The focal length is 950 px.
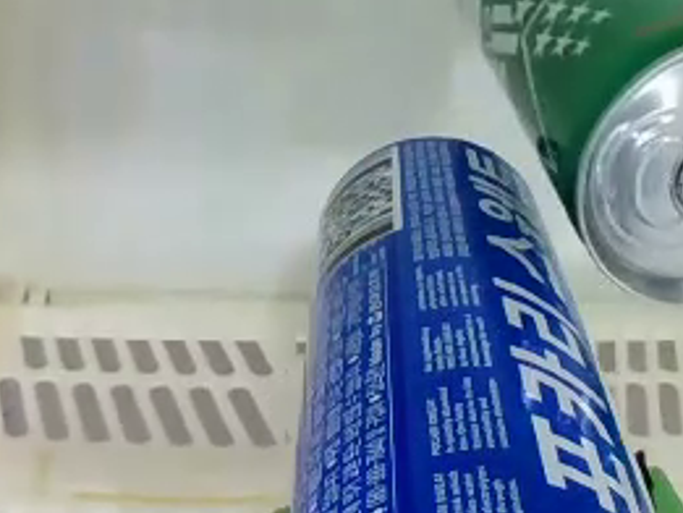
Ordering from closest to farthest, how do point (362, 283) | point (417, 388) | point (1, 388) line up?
point (417, 388), point (362, 283), point (1, 388)

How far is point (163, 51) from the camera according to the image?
273mm

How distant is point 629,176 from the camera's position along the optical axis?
6.41 inches

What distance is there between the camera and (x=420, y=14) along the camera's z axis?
0.909 feet

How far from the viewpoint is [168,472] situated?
0.246 metres

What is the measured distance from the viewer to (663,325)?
0.321 metres

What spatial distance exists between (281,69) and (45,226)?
0.092 m

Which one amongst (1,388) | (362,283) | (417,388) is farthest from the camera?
(1,388)

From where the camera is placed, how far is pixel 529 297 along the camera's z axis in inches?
5.49

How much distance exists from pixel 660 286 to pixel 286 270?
0.165 metres

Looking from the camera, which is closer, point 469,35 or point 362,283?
point 362,283

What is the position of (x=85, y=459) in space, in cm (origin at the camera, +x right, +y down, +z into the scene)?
(-6.9, 5.5, 24.6)

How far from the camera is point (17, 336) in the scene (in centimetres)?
28.3

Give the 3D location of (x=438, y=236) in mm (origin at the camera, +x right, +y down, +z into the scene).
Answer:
(16, -3, 155)

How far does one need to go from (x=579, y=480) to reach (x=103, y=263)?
0.233m

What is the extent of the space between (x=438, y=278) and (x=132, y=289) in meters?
0.193

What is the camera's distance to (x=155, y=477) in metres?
0.245

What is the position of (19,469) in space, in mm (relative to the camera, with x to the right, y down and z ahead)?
(-85, 57, 239)

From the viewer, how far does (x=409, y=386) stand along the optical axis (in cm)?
12.0

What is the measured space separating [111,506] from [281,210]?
4.50 inches

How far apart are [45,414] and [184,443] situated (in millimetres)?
40

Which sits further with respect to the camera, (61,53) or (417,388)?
(61,53)
